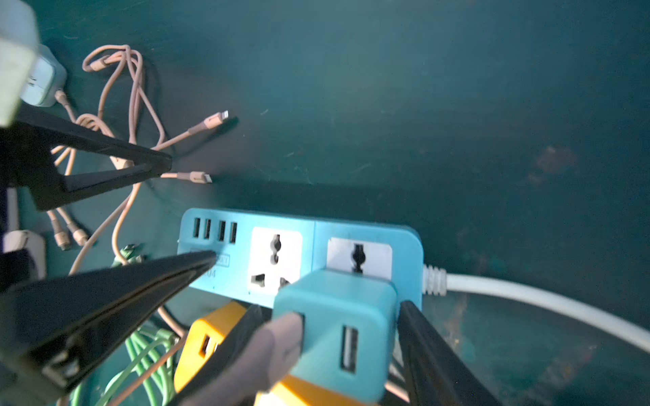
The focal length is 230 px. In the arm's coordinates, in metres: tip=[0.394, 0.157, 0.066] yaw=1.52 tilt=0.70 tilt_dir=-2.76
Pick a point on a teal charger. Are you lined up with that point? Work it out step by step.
Teal charger: pixel (338, 323)
Where the gripper would land if lowered straight down: (326, 320)
Offset right in the picture ≈ 0.009 m
Offset up in the picture ≈ 0.004 m
Picture right, in the arm's axes = (cos(yaw), sin(yaw)) = (cos(1.52), sin(1.52)) = (0.051, 0.999)
Picture up, in the arm's axes = (-sin(yaw), cos(yaw)) = (-0.999, 0.051)
Move = offset right · picture right + offset up · picture up = 0.009 · (0.051, 0.999) + 0.004 · (-0.999, 0.051) = (-0.004, 0.009) m
Goal = tip + move = (0.394, 0.157) + (-0.004, 0.009) = (0.390, 0.166) m
Distance to move = √((-0.004)² + 0.009²) = 0.010 m
Lined up (within 0.02 m)? 0.010 < 0.02, so yes
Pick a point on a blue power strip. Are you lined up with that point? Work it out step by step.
Blue power strip: pixel (302, 225)
Where the gripper would land if lowered straight down: (326, 320)
Offset right in the picture ≈ -0.022 m
Offset up in the picture ≈ 0.037 m
Picture right, in the arm's axes = (cos(yaw), sin(yaw)) = (cos(1.52), sin(1.52)) = (0.051, 0.999)
Picture up, in the arm's axes = (-sin(yaw), cos(yaw)) = (-0.999, 0.051)
Move = offset right · picture right + offset up · picture up = -0.022 · (0.051, 0.999) + 0.037 · (-0.999, 0.051) = (-0.038, -0.020) m
Goal = tip + move = (0.394, 0.157) + (-0.038, -0.020) = (0.356, 0.137) m
Distance to move = √((-0.038)² + (-0.020)²) = 0.043 m
Lined up (within 0.02 m)? 0.043 ≥ 0.02, so no
